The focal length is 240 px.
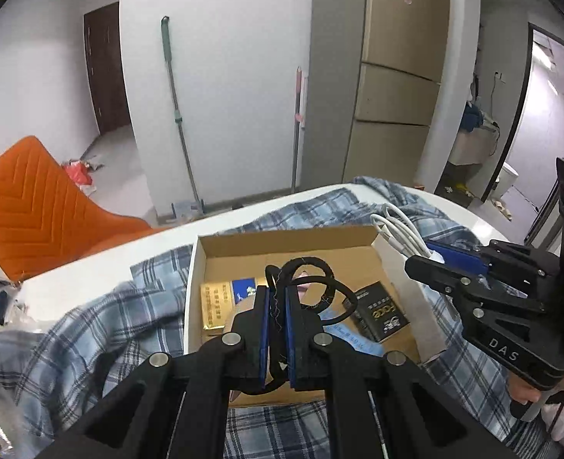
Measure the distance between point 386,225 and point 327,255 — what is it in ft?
0.473

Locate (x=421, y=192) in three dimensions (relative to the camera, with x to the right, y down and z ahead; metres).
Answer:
(0.311, -0.082, 0.457)

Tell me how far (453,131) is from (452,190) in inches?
38.28

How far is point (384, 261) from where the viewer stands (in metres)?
0.293

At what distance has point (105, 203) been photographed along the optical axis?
1.581m

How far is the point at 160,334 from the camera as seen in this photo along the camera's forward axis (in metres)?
0.213

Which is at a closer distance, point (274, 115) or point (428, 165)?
point (274, 115)

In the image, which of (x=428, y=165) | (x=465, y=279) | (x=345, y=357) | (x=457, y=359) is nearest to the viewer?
(x=345, y=357)

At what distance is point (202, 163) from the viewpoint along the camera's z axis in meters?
1.254

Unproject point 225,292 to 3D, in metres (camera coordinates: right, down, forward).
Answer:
(-0.058, 0.065, 0.233)

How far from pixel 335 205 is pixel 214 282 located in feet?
0.769

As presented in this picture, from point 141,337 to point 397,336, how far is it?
27.5cm

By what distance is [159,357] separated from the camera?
0.065 meters

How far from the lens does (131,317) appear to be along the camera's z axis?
18.8 cm

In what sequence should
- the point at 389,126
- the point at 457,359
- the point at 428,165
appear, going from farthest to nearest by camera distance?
the point at 428,165, the point at 389,126, the point at 457,359

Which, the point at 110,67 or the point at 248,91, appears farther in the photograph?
the point at 110,67

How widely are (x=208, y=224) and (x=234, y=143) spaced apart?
102.9 cm

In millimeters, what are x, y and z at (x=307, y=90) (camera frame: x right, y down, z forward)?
(147, -774, 1162)

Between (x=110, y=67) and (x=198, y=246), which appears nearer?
(x=198, y=246)

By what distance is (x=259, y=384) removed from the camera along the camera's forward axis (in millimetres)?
67

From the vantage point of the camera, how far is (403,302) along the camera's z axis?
252mm

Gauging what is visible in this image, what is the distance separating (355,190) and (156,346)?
0.408m

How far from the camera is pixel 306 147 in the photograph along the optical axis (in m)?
1.380
